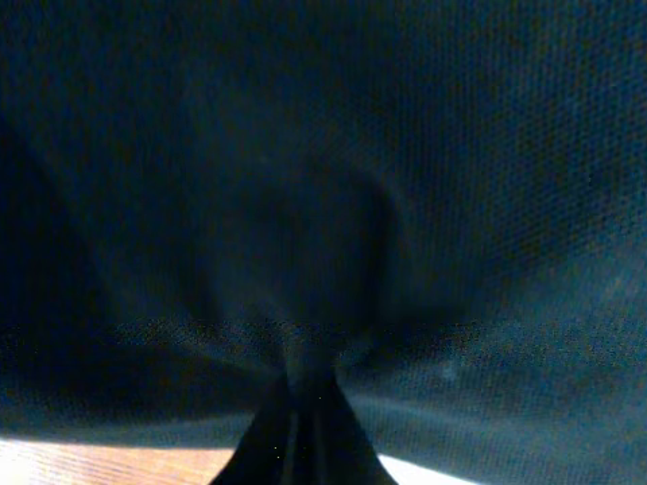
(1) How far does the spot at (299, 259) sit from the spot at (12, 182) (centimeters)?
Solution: about 6.0 cm
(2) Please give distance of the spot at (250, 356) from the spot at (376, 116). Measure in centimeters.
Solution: about 5.9 cm
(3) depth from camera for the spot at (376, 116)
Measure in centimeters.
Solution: about 8.0 cm
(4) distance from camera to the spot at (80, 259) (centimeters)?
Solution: about 9.2 cm
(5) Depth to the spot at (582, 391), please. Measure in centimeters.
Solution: about 10.4 cm
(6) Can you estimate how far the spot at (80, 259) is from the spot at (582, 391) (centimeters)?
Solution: about 11.8 cm
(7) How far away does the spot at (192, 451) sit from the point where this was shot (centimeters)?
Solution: about 10.9 cm
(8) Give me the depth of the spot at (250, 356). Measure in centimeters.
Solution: about 10.0 cm
